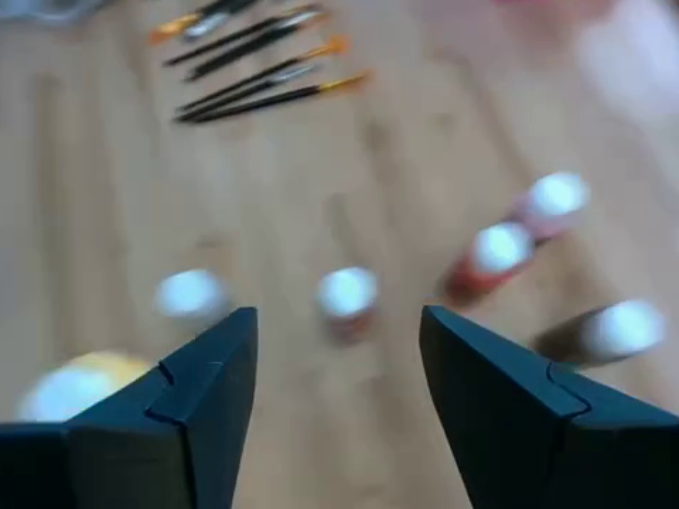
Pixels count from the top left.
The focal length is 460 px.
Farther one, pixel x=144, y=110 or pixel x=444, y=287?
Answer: pixel x=144, y=110
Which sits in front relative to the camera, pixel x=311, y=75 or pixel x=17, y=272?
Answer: pixel x=17, y=272
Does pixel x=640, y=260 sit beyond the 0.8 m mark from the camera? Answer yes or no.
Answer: no
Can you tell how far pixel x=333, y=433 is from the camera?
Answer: 0.335 m
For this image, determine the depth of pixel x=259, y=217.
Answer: 0.393 m
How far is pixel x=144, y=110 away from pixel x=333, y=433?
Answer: 0.339 m
